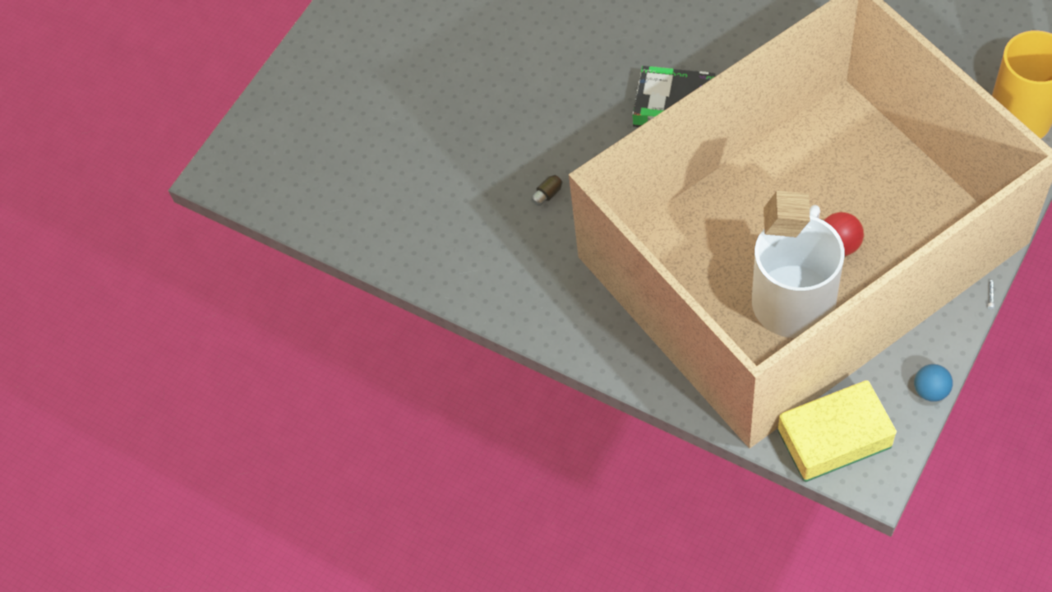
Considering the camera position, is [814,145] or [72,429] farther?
[72,429]

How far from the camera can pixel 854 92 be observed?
188.5 centimetres

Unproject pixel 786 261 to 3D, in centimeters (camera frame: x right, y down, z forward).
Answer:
(28.7, -3.9, 176.5)

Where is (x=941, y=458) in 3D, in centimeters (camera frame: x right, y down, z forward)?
(68.2, 26.6, 262.4)

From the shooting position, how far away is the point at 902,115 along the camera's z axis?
1830 mm

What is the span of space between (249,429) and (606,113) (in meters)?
1.123

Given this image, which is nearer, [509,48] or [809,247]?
[809,247]

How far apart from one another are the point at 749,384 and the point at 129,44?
2013mm

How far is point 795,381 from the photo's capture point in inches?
63.60

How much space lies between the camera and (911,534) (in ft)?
8.416

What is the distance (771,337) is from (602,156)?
276 mm

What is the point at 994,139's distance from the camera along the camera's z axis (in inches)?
66.67

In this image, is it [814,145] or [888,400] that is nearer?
[888,400]

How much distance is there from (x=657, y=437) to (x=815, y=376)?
105.5 centimetres

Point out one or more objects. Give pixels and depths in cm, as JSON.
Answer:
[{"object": "block", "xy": [786, 214], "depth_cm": 163.7}, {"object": "mug", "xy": [797, 270], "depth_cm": 177.1}]

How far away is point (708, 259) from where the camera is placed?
5.882ft

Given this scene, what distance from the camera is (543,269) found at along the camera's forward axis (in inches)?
71.21

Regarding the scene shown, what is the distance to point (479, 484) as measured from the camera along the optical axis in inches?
105.23
